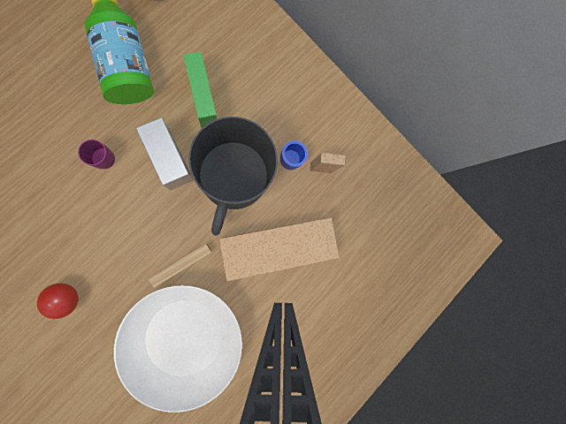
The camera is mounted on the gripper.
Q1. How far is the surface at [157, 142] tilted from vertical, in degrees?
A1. Around 90 deg

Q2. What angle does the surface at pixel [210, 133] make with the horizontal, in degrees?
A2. Around 90 deg

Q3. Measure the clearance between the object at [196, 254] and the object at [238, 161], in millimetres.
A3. Around 28 millimeters

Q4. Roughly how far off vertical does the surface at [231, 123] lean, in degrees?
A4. Around 0 deg

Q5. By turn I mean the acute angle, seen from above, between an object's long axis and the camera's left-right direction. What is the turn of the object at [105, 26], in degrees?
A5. Around 75 deg

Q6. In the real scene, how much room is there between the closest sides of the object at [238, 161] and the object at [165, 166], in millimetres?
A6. Around 7 millimeters

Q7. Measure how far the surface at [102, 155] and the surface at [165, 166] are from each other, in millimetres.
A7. Around 106 millimeters

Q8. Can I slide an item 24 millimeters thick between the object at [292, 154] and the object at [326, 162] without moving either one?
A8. No

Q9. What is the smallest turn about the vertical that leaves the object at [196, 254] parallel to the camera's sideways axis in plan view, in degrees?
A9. Around 32 deg

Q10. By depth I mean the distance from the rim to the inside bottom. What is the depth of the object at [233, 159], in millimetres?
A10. Around 103 millimeters

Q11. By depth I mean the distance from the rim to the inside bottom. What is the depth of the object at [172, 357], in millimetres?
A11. Around 40 millimeters

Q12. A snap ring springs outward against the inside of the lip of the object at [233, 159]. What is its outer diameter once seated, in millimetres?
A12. Around 92 millimeters

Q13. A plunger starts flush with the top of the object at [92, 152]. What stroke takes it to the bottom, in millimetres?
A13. Around 35 millimeters

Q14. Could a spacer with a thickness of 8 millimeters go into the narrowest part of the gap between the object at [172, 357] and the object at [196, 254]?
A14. Yes

